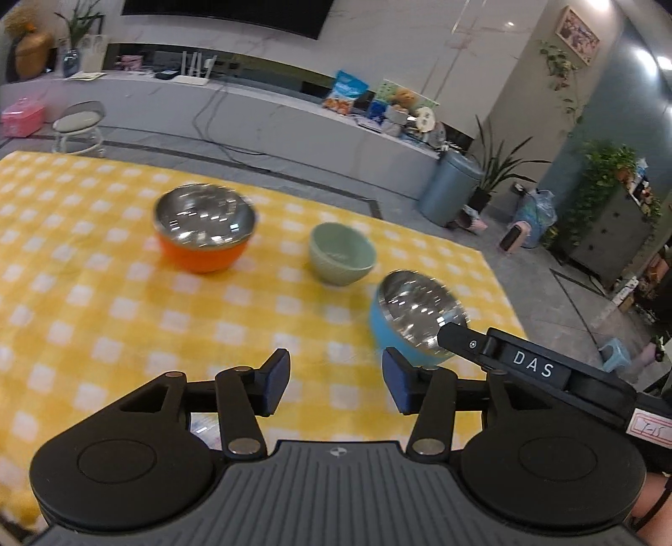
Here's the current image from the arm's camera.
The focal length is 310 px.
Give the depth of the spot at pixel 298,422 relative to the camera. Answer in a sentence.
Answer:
In camera coordinates, the spot at pixel 298,422 has a depth of 27.2 centimetres.
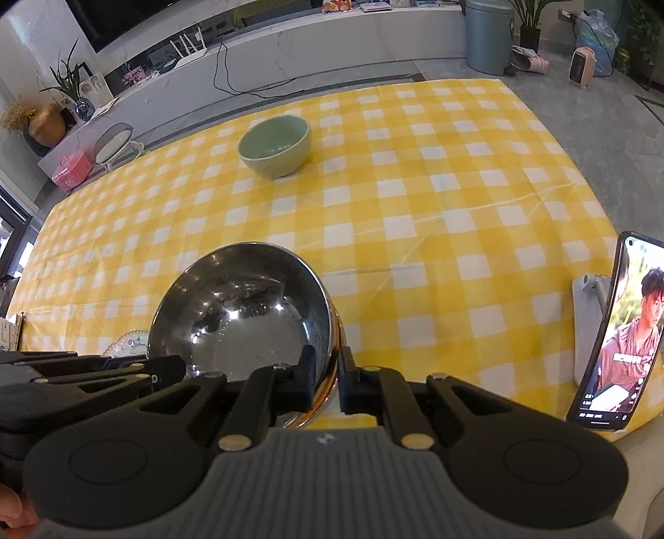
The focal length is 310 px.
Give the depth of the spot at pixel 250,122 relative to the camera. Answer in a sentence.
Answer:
In camera coordinates, the spot at pixel 250,122 has a depth of 48.3 centimetres.
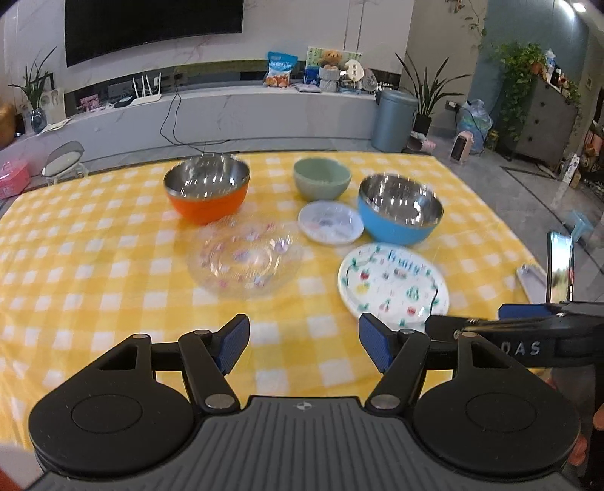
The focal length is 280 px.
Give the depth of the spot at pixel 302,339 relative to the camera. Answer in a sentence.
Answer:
In camera coordinates, the spot at pixel 302,339 has a depth of 27.9 centimetres.
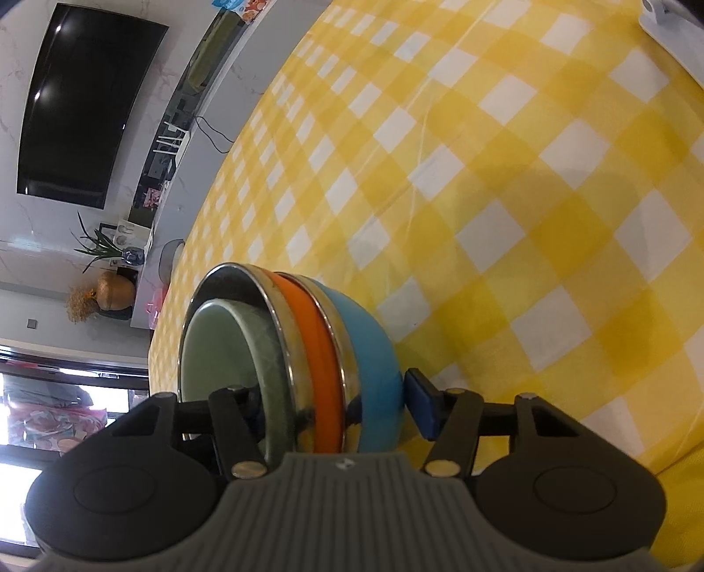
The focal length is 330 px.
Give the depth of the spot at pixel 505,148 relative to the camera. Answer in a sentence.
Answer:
In camera coordinates, the spot at pixel 505,148 has a depth of 14.4 centimetres.
